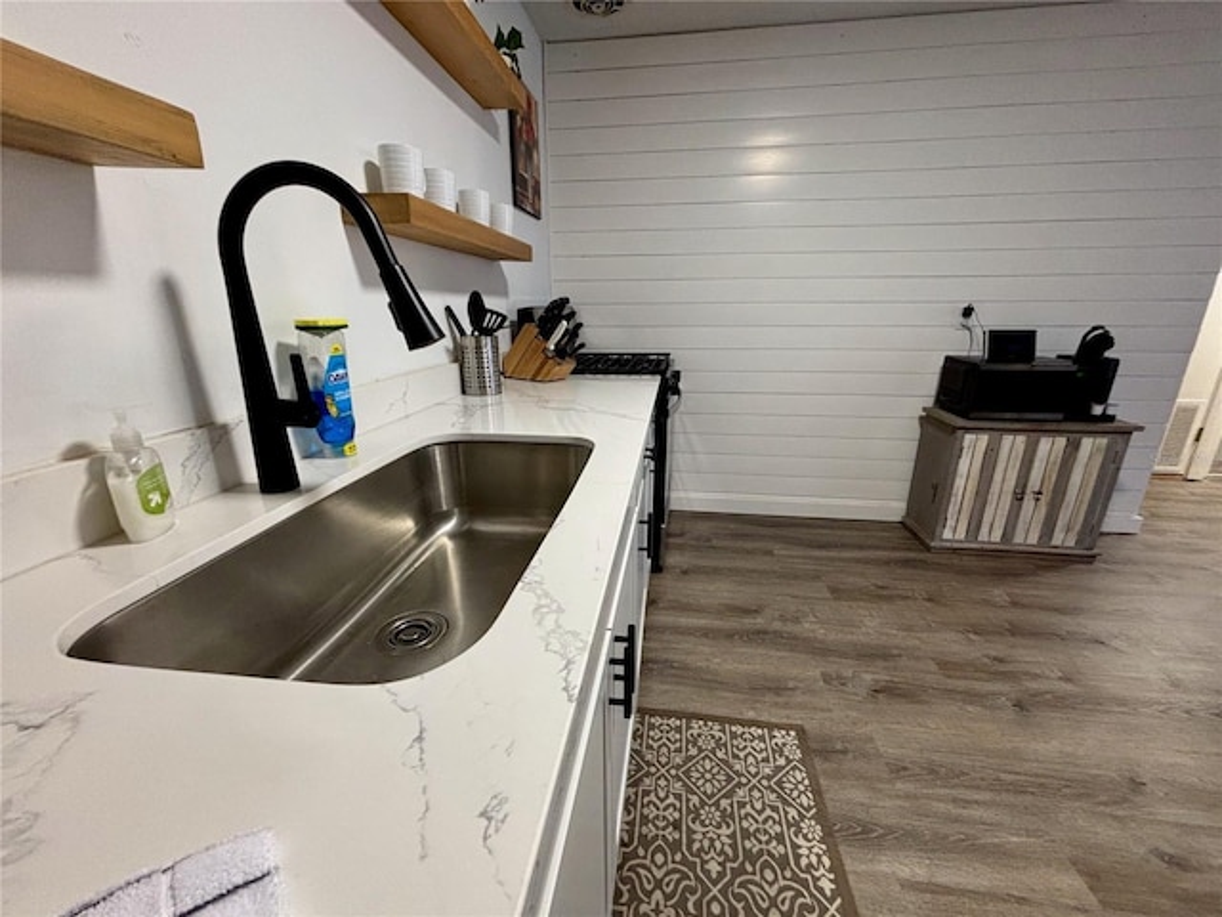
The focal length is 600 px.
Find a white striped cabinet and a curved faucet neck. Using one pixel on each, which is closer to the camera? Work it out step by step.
White striped cabinet: pixel (1014, 484), depth ≈ 206.2 cm
Curved faucet neck: pixel (249, 321), depth ≈ 77.0 cm
Depths: 77.0 < 206.2
Closer to the camera: curved faucet neck
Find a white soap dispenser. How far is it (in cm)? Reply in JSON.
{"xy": [138, 484], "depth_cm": 69.1}
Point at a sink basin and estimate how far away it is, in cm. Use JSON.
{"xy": [361, 574], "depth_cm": 91.1}
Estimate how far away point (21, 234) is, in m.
0.652
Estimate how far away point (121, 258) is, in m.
0.730
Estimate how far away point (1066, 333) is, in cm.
215.3
